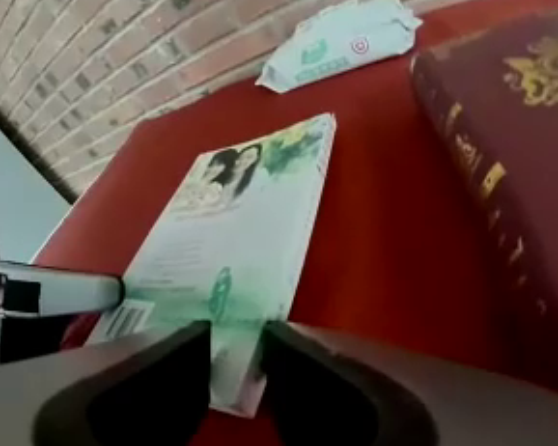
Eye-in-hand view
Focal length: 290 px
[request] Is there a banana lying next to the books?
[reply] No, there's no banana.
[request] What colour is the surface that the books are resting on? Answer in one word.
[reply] Red
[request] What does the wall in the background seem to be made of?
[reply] It seems to be made of bricks with mortar between them.
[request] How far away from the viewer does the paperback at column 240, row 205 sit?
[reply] 20.3 cm
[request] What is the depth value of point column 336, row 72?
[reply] 31.2 cm
